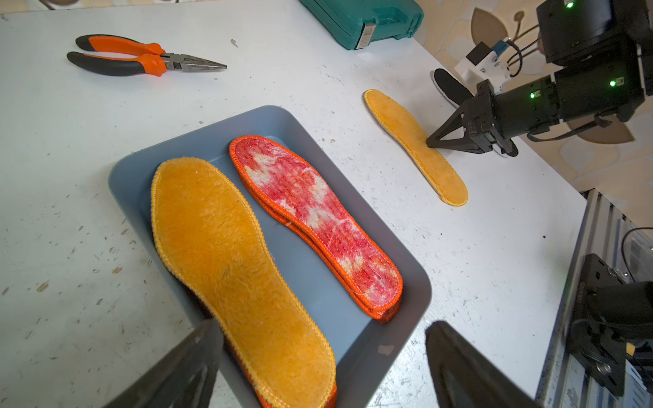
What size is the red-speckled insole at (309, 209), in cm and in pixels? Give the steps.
Physical size ≈ 24.2 cm
Edges: (239, 137), (398, 300)
Size in the image = sqrt((398 - 239)^2 + (300 - 137)^2) = 228 px
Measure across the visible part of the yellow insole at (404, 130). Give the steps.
Physical size ≈ 23.8 cm
Edges: (371, 89), (464, 203)
Size in the image = sqrt((464 - 371)^2 + (203 - 89)^2) = 147 px
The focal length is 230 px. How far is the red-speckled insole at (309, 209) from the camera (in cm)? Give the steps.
Depth = focal length * physical size / size in the image = 230 * 24.2 / 228 = 24.4 cm
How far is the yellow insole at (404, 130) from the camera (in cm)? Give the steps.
Depth = focal length * physical size / size in the image = 230 * 23.8 / 147 = 37.2 cm
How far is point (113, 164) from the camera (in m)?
0.23
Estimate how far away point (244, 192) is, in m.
0.25
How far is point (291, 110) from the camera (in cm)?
33.5
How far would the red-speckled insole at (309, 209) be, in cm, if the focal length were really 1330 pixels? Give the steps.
Depth = focal length * physical size / size in the image = 1330 * 24.2 / 228 = 141.2 cm
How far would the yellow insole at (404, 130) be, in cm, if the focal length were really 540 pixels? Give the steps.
Depth = focal length * physical size / size in the image = 540 * 23.8 / 147 = 87.4 cm
